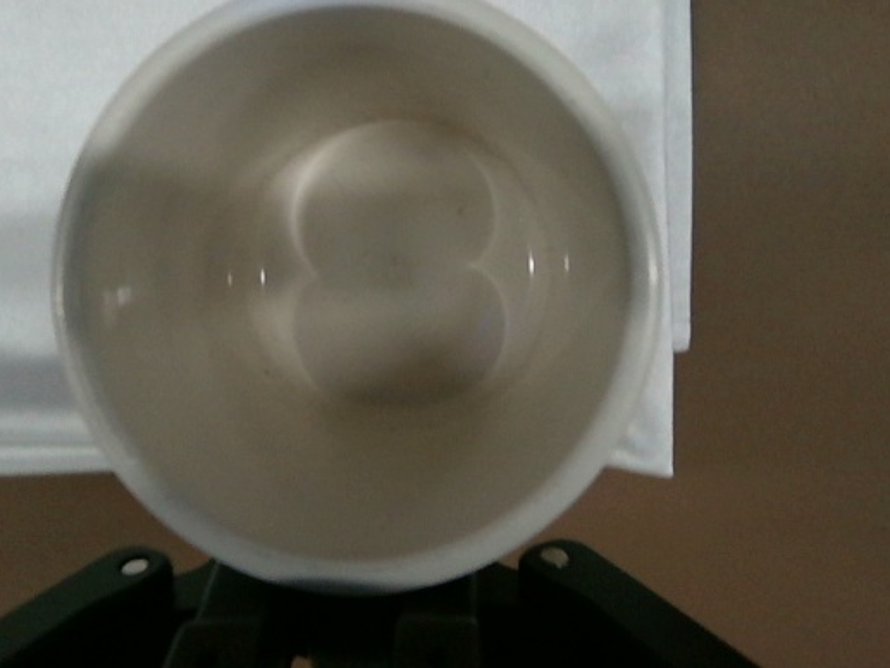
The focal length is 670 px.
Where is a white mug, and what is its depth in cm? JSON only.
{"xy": [357, 290], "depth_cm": 18.9}
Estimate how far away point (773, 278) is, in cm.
23.5
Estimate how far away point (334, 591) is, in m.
0.105
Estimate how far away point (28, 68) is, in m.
0.235
